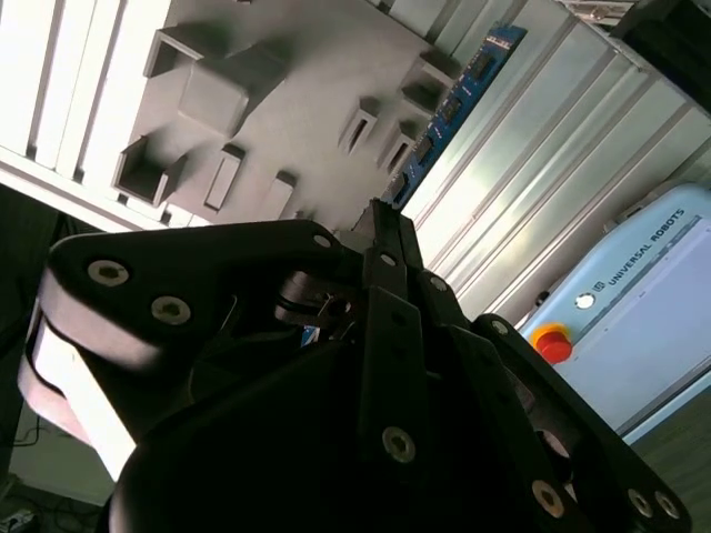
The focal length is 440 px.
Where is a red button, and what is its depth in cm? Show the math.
Location: (553, 344)
Edges: (544, 334), (564, 359)
Span in pixels = √((564 - 544)² + (359 - 334)²) = 32 px
Physical span ≈ 2.9 cm
Distance from the camera = focal length · physical span / span in pixels = 440 · 2.9 / 32 = 39.9 cm
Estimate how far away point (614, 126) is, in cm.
34.4
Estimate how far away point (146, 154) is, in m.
0.361
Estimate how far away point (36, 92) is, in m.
0.342
